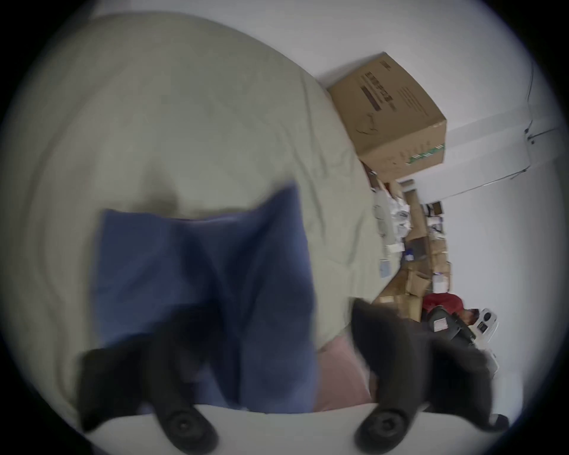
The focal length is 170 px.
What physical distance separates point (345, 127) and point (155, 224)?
3.039 feet

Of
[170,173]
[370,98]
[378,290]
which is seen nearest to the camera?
[170,173]

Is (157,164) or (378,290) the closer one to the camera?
(157,164)

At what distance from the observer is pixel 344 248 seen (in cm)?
39.4

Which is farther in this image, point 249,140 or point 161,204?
point 249,140

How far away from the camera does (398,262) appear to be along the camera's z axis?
85.6 cm

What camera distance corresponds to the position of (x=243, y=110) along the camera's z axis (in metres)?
0.260

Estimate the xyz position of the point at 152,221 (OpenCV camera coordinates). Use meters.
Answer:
(-0.120, -0.006, 0.122)

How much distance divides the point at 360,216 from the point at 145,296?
1.860 feet

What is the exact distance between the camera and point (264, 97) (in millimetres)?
319

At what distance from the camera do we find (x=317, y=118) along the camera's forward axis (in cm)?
49.7

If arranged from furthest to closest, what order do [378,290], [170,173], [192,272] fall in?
[378,290]
[170,173]
[192,272]

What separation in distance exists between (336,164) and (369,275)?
0.365 m

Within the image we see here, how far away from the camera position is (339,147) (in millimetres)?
560

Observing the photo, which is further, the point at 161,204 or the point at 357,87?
the point at 357,87

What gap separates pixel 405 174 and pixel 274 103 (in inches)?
40.53

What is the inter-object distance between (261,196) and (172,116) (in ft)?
0.592

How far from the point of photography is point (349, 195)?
49.4 centimetres

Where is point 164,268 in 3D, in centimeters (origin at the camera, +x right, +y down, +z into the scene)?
(-10.4, 3.5, 12.0)

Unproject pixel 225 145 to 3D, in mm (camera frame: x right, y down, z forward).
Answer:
(-87, -120, 218)

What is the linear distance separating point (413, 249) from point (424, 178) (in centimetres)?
116.0

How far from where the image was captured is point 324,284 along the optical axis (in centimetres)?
30.4

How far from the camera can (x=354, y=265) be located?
1.359 ft
